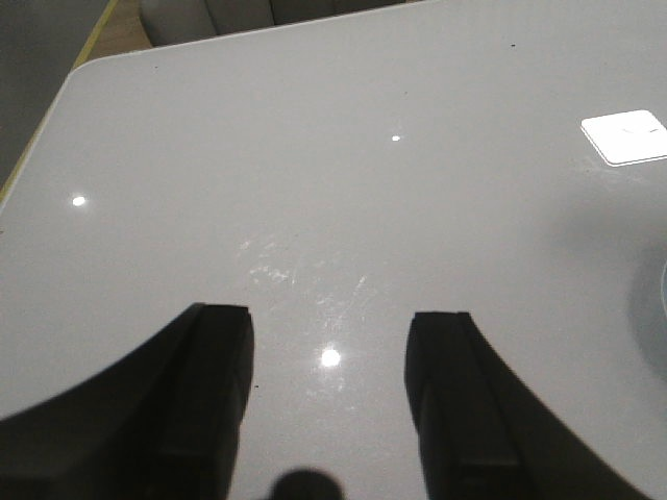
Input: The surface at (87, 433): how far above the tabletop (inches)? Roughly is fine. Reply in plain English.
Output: Relative to the tabletop, the height of the surface at (87, 433) is 11 inches.
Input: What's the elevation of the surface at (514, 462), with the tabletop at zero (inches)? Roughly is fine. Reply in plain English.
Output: Measured up from the tabletop, the surface at (514, 462) is at 10 inches.
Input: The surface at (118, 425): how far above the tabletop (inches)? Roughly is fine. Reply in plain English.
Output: Measured up from the tabletop, the surface at (118, 425) is at 11 inches.
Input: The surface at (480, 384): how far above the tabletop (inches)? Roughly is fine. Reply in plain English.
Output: The surface at (480, 384) is 10 inches above the tabletop.
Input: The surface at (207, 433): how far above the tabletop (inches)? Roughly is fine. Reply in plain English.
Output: The surface at (207, 433) is 10 inches above the tabletop.
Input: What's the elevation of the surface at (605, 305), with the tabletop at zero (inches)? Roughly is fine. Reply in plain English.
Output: The surface at (605, 305) is 0 inches above the tabletop.
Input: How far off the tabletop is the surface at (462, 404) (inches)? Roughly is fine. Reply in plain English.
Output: Relative to the tabletop, the height of the surface at (462, 404) is 10 inches.
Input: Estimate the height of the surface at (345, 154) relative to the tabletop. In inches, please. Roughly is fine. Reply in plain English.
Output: Relative to the tabletop, the height of the surface at (345, 154) is 0 inches.
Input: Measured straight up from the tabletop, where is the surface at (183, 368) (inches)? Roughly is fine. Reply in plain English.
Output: Measured up from the tabletop, the surface at (183, 368) is at 10 inches.
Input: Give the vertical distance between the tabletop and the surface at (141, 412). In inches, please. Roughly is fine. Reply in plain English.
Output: The surface at (141, 412) is 11 inches above the tabletop.
